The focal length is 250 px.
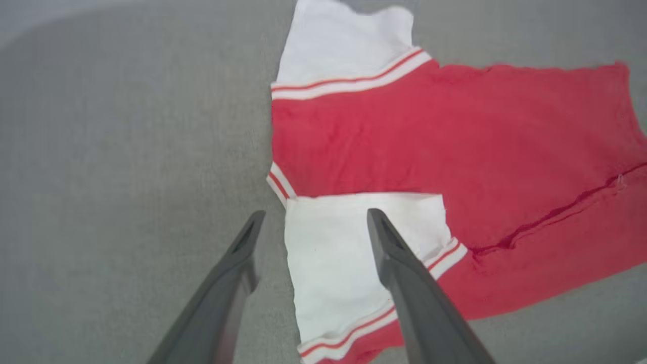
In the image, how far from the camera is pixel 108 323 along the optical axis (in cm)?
19.5

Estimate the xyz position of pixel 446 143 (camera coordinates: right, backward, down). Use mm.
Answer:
(128, -253, -33)

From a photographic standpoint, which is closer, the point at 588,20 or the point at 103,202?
the point at 103,202

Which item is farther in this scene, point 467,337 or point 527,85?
point 527,85

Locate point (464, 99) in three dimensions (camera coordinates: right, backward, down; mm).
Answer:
(158, -270, -84)

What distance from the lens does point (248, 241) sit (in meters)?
0.09

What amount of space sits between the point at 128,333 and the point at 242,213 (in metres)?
0.13

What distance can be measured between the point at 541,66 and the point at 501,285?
0.28 m

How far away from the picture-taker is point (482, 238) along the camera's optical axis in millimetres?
238

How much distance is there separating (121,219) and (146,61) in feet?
0.54

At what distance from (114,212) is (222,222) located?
98 mm

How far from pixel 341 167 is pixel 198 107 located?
15.4 cm

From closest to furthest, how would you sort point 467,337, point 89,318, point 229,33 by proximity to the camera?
point 467,337 → point 89,318 → point 229,33

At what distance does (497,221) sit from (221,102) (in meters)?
0.30

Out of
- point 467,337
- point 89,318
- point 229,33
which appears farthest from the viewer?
point 229,33

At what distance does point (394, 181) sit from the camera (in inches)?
9.23

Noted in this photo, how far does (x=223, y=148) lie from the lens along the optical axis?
0.24 metres

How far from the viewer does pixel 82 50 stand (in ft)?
0.84

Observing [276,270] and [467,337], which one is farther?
[276,270]

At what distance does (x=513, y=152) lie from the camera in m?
0.26

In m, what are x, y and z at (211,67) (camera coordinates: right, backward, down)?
(-0.117, -0.258, -0.114)

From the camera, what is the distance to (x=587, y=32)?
0.35m

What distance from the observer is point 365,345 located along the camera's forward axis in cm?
19.8
